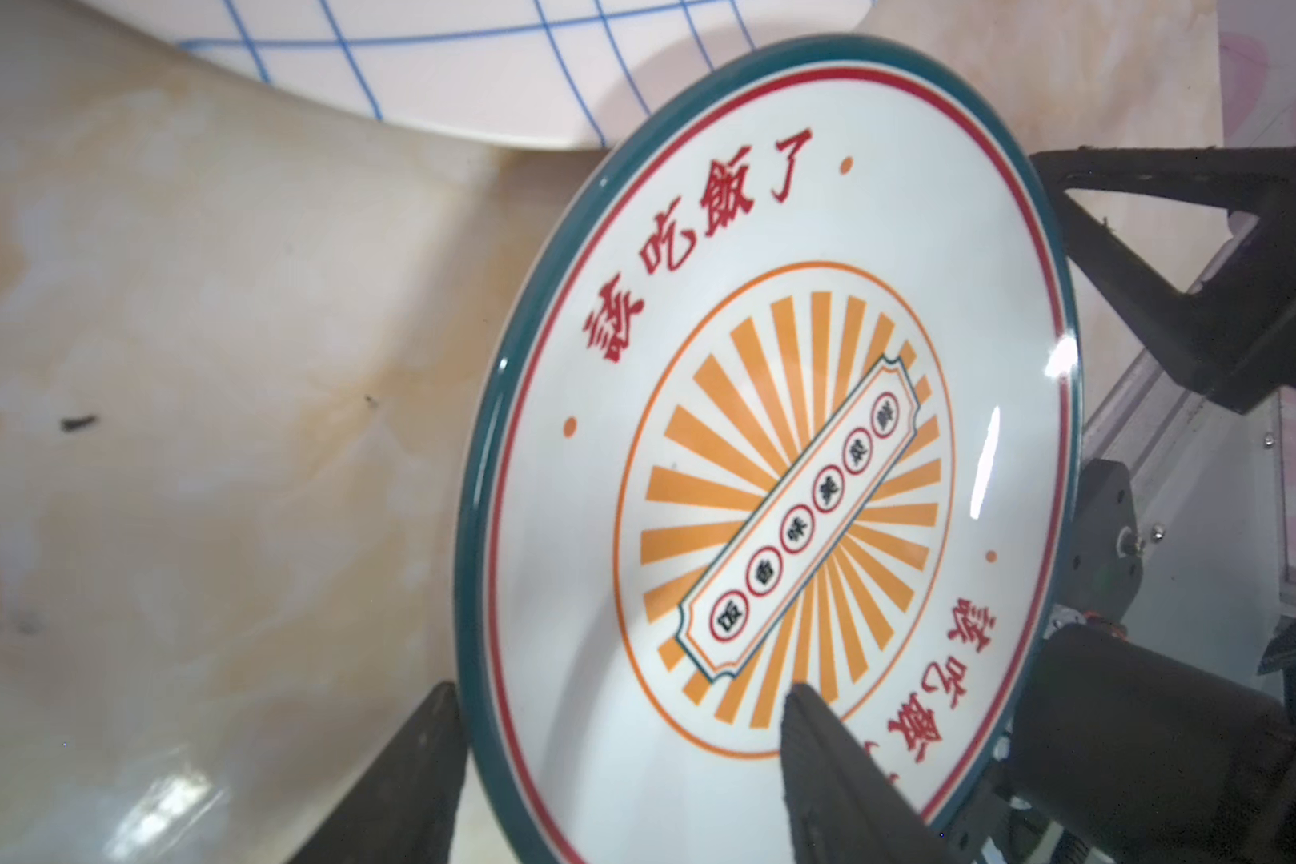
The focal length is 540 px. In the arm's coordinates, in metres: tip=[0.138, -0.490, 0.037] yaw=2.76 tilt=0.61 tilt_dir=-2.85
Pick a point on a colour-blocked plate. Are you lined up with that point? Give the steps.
Colour-blocked plate: at (690, 383)
Where the gripper would land if lowered straight down: (572, 668)
Gap right in the picture ~ 0.030 m
Gap up in the picture ~ 0.053 m
Picture right, in the arm's axes = (cos(yaw), sin(yaw)) = (cos(2.76), sin(2.76)) = (-0.928, 0.372)
Picture up, in the arm's axes = (-sin(yaw), cos(yaw)) = (-0.372, -0.928)
Move = gap right * picture right + gap up * picture up = 0.030 * (-0.928, 0.372) + 0.053 * (-0.372, -0.928) = (-0.048, -0.038) m
Target = tip + move = (0.138, -0.490) + (-0.048, -0.038) = (0.090, -0.528) m
Distance to move = sqrt((-0.048)**2 + (-0.038)**2) = 0.061 m
Lined up (within 0.02 m)? 0.061 >= 0.02, so no
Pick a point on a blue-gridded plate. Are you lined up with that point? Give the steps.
Blue-gridded plate: at (514, 36)
Where the gripper would land if lowered straight down: (572, 668)
Gap right in the picture ~ -0.010 m
Gap up in the picture ~ 0.111 m
Picture right, in the arm's axes = (cos(yaw), sin(yaw)) = (cos(2.76), sin(2.76)) = (-0.928, 0.372)
Picture up, in the arm's axes = (-sin(yaw), cos(yaw)) = (-0.372, -0.928)
Move = gap right * picture right + gap up * picture up = -0.010 * (-0.928, 0.372) + 0.111 * (-0.372, -0.928) = (-0.032, -0.107) m
Target = tip + move = (0.138, -0.490) + (-0.032, -0.107) = (0.106, -0.597) m
Distance to move = sqrt((-0.032)**2 + (-0.107)**2) = 0.112 m
Lined up (within 0.02 m)? 0.112 >= 0.02, so no
